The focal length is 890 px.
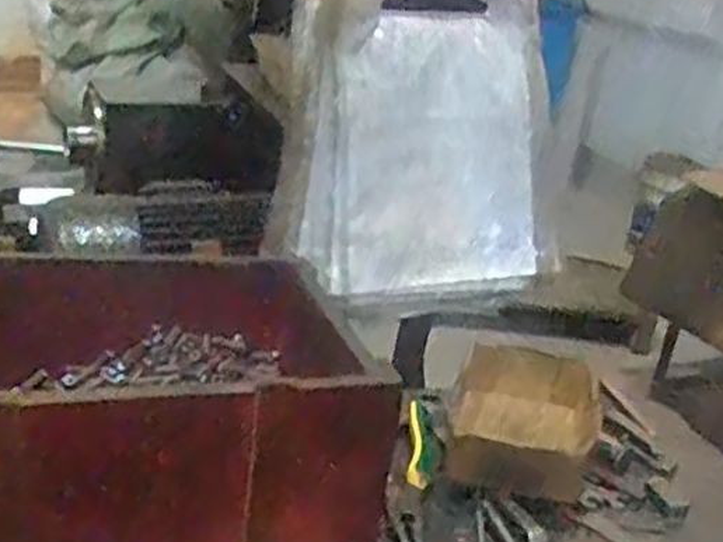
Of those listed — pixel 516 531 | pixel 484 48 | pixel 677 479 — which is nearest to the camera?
pixel 516 531

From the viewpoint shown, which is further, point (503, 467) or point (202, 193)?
point (202, 193)

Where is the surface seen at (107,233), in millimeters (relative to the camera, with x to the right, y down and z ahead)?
(-259, -39, 914)

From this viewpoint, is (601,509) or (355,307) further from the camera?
(355,307)

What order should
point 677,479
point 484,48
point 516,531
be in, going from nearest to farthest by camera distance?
point 516,531 → point 677,479 → point 484,48

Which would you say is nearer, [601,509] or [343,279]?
[601,509]

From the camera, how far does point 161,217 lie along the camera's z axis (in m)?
0.952

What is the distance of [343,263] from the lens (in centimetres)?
87.5

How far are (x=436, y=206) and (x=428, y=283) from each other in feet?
0.266

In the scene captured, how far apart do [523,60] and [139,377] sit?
50.8 centimetres

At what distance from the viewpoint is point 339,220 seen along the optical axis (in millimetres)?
854

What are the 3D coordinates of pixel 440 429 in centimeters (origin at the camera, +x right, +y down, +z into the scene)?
(7.7, 15.5, 86.7)

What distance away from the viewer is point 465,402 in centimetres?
87.3

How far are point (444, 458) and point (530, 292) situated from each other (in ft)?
0.926

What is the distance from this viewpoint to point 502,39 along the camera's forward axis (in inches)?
36.33

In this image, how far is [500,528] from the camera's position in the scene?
73.3 cm

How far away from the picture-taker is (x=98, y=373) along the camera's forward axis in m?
0.775

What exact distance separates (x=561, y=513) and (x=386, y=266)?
29.0 centimetres

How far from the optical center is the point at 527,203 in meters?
0.957

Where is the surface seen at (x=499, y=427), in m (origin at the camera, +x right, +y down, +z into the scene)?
(0.137, 0.155, 0.878)

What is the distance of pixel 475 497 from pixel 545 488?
6.7 cm

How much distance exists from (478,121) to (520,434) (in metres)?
0.318

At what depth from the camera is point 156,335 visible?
79.4cm
